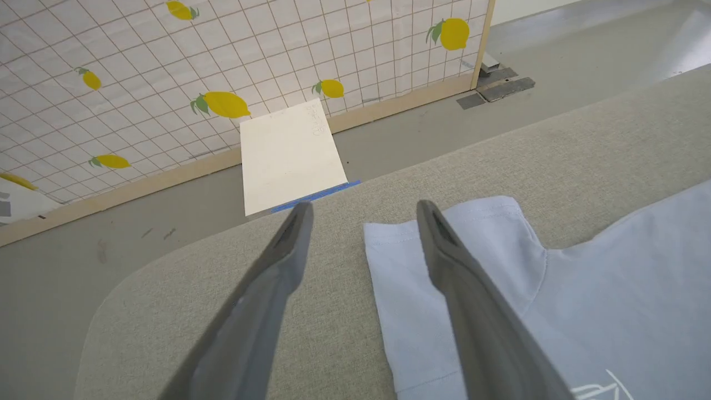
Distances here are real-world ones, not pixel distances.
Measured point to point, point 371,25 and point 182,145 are 56.9 cm apart.
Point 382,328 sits 20.5 cm from the camera.
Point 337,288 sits 22.9 cm from the camera.
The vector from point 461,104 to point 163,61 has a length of 77.1 cm.
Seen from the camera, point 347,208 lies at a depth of 28.0 cm.
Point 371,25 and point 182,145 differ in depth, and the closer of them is point 371,25.
